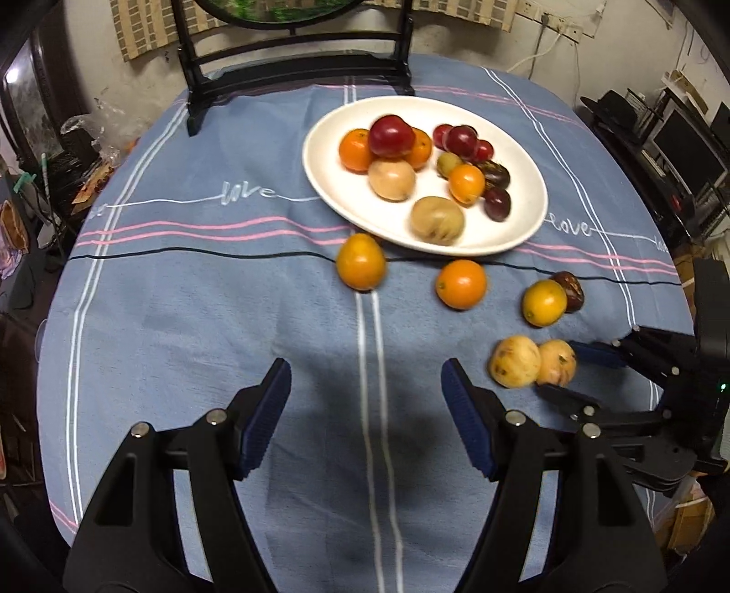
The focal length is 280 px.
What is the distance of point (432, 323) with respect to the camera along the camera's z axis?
20.8 centimetres

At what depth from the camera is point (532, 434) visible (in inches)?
2.54

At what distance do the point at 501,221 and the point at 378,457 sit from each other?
0.231 metres

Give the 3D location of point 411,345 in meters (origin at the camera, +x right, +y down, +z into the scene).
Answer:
(0.034, 0.041, 0.201)

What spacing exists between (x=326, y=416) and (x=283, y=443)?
0.118ft

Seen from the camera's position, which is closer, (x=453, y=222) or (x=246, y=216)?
(x=453, y=222)

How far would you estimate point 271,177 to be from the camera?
0.865 ft

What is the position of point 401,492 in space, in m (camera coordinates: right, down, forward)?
(0.024, 0.135, 0.149)

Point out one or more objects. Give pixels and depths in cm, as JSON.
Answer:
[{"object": "bench", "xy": [205, 319], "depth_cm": 19.6}, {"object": "plate", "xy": [524, 219], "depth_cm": 23.2}]

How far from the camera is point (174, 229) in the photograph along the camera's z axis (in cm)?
23.1

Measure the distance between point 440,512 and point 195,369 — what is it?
20.6cm

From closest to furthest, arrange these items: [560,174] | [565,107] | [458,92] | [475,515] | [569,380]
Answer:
[475,515] → [569,380] → [560,174] → [458,92] → [565,107]

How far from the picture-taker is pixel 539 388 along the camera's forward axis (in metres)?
0.172

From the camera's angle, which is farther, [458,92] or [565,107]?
[565,107]

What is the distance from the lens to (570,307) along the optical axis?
0.202m

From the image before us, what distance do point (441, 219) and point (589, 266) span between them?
0.193 meters

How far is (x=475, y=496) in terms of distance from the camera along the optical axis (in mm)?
146

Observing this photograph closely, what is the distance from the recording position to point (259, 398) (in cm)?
8.6
